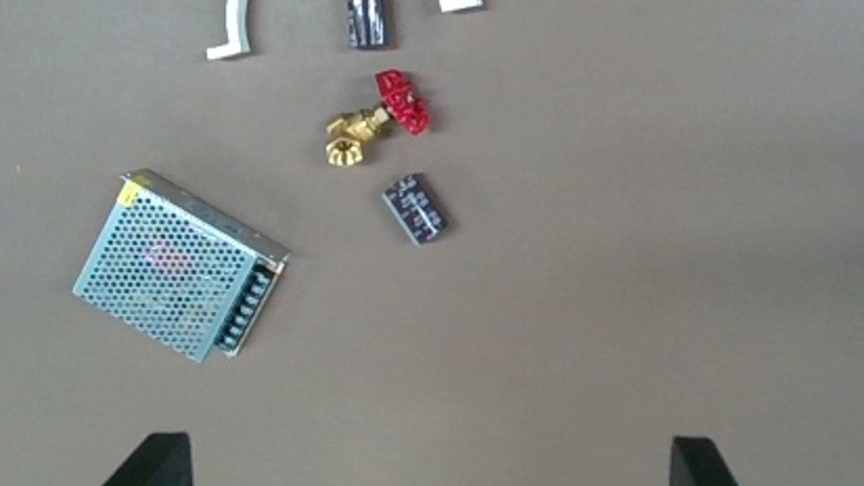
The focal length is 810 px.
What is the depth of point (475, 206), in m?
0.613
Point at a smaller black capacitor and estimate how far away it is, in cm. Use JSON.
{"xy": [415, 212], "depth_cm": 58.9}
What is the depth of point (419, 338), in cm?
63.2
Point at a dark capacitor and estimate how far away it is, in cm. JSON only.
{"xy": [365, 3], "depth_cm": 57.1}
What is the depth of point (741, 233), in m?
0.608
